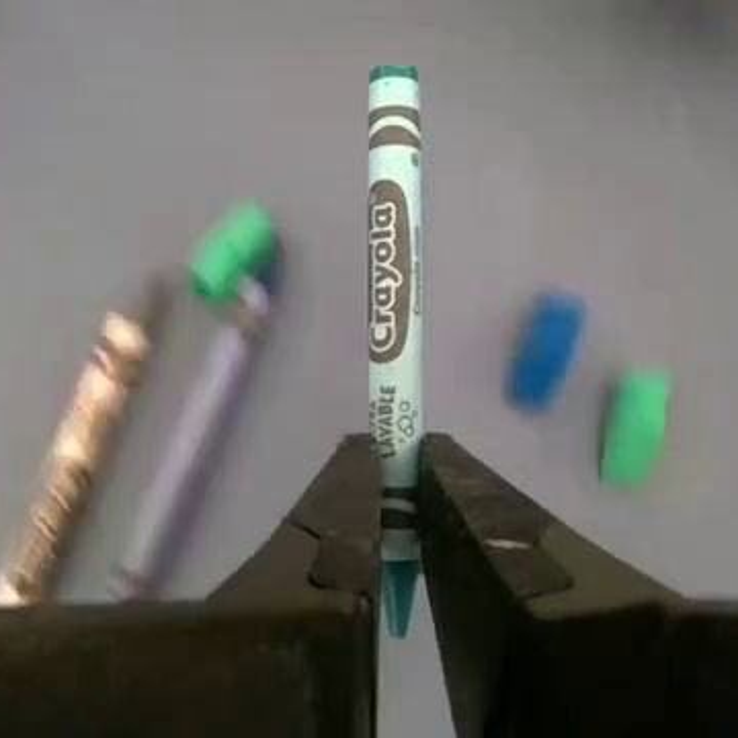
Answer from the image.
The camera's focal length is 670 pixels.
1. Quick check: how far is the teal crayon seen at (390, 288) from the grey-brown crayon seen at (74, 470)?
Roughly 8 centimetres in a straight line.
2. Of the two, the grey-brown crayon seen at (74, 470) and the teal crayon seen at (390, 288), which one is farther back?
the grey-brown crayon
